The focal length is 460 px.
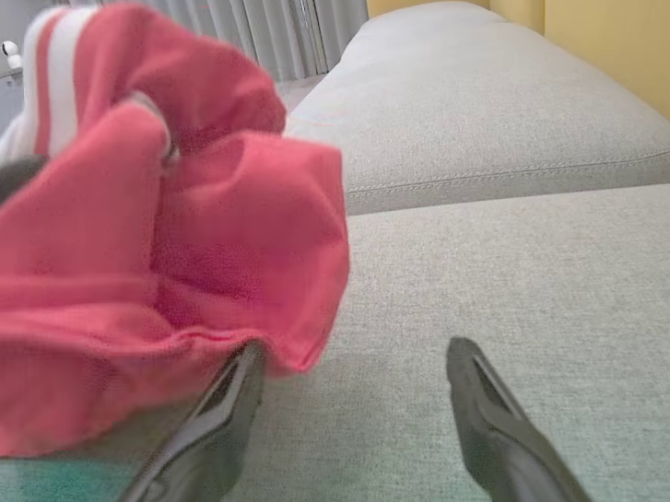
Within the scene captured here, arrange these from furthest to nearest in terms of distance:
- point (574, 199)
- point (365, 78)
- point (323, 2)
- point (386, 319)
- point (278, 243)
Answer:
1. point (323, 2)
2. point (365, 78)
3. point (574, 199)
4. point (386, 319)
5. point (278, 243)

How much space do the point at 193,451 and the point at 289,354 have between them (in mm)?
50

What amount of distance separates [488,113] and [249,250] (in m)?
0.511

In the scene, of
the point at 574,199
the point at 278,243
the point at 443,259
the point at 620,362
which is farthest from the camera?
the point at 574,199

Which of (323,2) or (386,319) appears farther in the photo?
(323,2)

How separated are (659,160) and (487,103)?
8.31 inches

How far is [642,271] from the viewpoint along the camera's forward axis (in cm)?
21.7

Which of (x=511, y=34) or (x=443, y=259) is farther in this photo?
(x=511, y=34)

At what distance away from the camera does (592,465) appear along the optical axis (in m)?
0.134

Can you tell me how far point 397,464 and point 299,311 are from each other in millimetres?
68

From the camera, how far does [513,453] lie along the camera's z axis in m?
0.068

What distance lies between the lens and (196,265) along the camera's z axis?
13.0 centimetres

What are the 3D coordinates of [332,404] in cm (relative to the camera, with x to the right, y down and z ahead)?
(-0.1, 6.1, 17.6)

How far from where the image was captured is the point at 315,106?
0.806 meters

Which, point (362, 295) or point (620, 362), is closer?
point (620, 362)

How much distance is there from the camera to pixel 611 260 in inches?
9.12

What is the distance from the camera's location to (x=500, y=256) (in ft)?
0.837

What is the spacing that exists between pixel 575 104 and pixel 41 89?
57.2 cm

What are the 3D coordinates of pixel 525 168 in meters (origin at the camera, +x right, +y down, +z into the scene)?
(0.199, -0.086, 0.486)

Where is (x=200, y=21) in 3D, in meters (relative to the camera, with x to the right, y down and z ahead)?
(-0.958, -1.623, 3.518)

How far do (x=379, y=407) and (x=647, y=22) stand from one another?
29.70 inches

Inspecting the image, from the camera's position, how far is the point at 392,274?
0.833 ft

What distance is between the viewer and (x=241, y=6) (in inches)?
135.49
